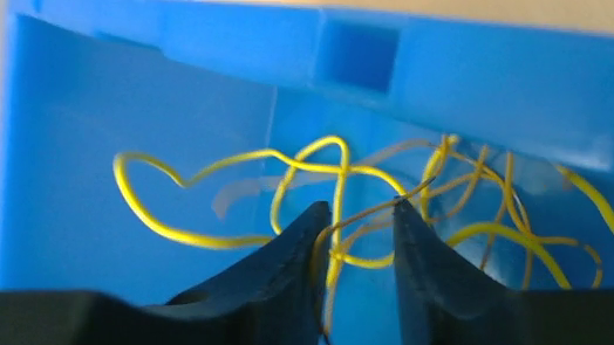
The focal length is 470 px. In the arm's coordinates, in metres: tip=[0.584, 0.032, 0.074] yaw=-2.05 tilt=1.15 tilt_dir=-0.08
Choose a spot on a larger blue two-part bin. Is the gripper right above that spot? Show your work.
Larger blue two-part bin: pixel (189, 82)
Going straight down, the gripper lands at: (428, 209)
Error right in the image ≈ -0.084 m
Error up in the image ≈ 0.055 m
Image right, in the arm's axes = (cos(yaw), sin(yaw)) = (cos(-2.05), sin(-2.05)) = (-0.461, -0.887)
Image up, in the arm's axes = (-sin(yaw), cos(yaw)) = (0.887, -0.461)
Move = error right · image right + error up · image up = -0.084 · (-0.461, -0.887) + 0.055 · (0.887, -0.461) = (0.088, 0.049) m
Target = tip + move = (0.584, 0.032) + (0.088, 0.049) = (0.672, 0.081) m
Length of the move = √(0.088² + 0.049²) = 0.101 m
Lined up (within 0.02 m)? 0.101 ≥ 0.02, so no
